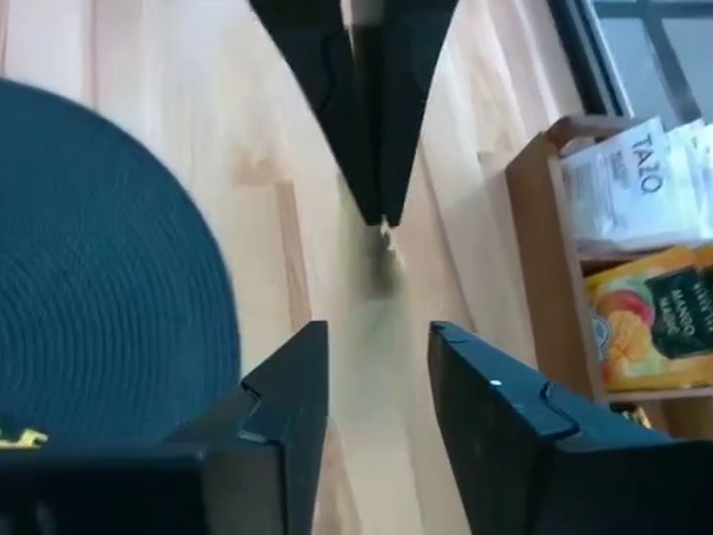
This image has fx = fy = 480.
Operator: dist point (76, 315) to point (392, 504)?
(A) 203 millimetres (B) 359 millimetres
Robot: (A) 203 millimetres
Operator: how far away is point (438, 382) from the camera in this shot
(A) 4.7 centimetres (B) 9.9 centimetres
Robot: (B) 9.9 centimetres
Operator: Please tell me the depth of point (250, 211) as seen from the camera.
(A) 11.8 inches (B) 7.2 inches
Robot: (A) 11.8 inches
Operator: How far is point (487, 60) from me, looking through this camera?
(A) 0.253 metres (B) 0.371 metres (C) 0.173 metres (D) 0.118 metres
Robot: (B) 0.371 metres
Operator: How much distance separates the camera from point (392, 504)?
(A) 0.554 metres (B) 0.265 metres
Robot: (B) 0.265 metres
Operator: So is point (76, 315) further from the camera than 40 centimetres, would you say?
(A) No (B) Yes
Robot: (A) No
